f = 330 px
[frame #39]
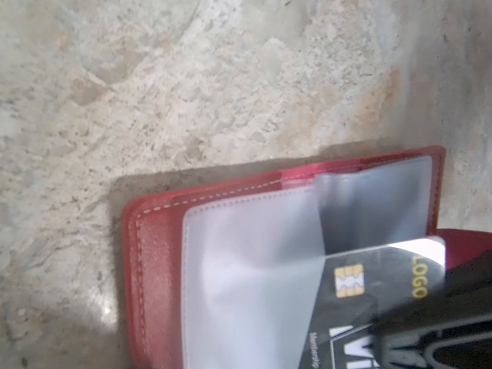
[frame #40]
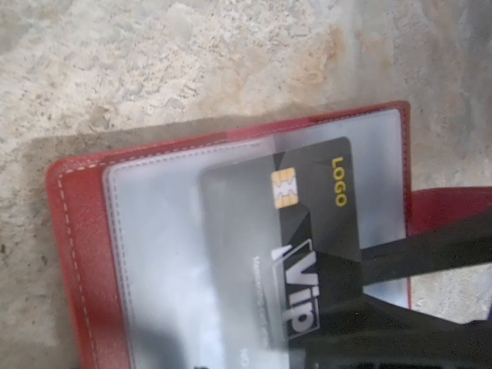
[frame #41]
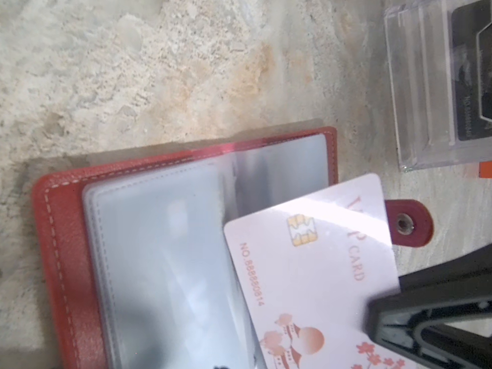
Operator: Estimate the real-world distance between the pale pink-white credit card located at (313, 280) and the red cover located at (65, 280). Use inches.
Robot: 4 inches.
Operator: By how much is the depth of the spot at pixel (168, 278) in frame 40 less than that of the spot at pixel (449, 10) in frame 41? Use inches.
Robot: 7 inches.
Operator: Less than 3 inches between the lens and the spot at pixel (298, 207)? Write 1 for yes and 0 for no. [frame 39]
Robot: 0
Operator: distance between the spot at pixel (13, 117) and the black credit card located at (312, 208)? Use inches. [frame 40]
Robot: 4 inches.
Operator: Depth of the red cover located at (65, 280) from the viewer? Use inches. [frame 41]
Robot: 3 inches.
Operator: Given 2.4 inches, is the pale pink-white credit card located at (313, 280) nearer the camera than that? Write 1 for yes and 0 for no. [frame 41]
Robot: 0
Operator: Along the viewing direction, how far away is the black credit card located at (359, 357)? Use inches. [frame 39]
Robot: 6 inches.
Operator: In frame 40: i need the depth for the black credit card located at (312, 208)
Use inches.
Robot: 5 inches.
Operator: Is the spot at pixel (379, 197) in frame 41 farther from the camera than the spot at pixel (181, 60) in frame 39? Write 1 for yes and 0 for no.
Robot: 1
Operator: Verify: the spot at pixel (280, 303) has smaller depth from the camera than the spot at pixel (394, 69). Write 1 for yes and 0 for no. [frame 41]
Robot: 1
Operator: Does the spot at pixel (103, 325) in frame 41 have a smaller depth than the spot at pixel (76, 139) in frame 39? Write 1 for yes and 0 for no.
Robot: 0
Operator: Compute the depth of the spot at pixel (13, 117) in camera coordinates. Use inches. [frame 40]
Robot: 3 inches.
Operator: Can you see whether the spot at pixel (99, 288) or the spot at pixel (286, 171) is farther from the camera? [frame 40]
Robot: The spot at pixel (286, 171).
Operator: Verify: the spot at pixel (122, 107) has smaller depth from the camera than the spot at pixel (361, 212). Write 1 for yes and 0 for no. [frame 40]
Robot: 1
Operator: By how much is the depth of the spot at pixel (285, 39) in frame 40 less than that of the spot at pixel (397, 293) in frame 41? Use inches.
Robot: 1 inch.
